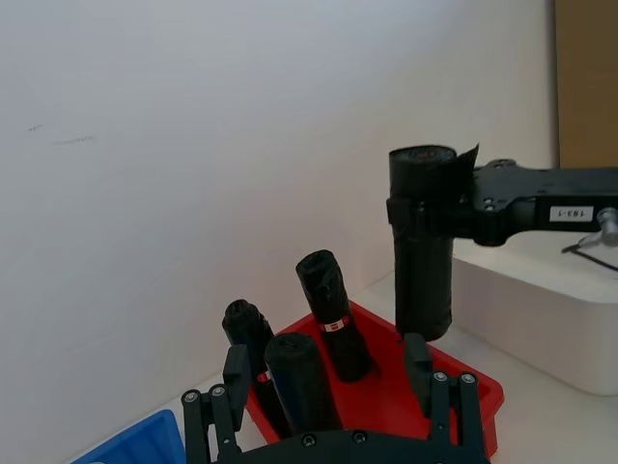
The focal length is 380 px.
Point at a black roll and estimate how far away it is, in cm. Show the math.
Pixel: (319, 271)
Edge pixels: (317, 322), (350, 310)
Apparent size = √((350 - 317)² + (322 - 310)²) = 35 px
True size ≈ 3.9 cm
Depth = focal length · true size / apparent size = 380 · 3.9 / 35 = 42.3 cm
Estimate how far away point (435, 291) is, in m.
0.292
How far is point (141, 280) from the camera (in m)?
0.470
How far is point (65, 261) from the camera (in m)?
0.426
